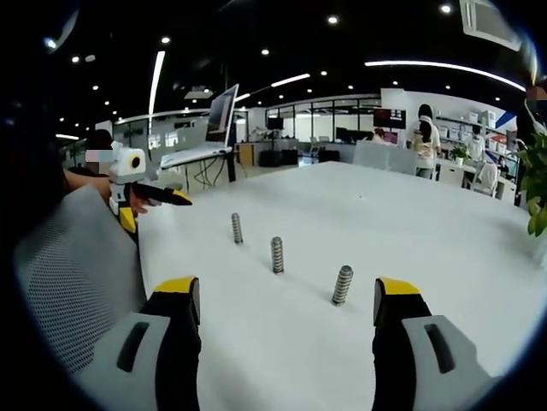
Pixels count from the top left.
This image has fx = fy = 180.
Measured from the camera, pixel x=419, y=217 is 0.381 meters away.
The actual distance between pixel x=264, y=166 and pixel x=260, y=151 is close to 0.478 meters.
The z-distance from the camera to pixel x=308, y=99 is 5.316 meters.
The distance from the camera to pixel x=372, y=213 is 0.420 meters.
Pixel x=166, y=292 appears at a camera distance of 0.078 meters.
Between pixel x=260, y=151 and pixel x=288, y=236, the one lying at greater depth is pixel x=260, y=151.
